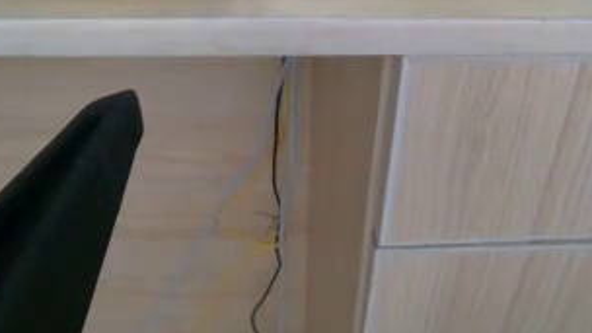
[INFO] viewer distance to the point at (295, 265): 41.2 inches.
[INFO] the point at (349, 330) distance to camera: 17.9 inches.
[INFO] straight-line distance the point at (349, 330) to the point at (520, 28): 10.0 inches.
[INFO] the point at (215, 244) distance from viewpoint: 40.3 inches.
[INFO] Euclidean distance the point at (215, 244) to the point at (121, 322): 10.7 inches.
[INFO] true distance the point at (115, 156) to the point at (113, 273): 39.7 inches.
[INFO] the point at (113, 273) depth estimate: 42.4 inches.
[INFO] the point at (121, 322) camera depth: 45.7 inches.
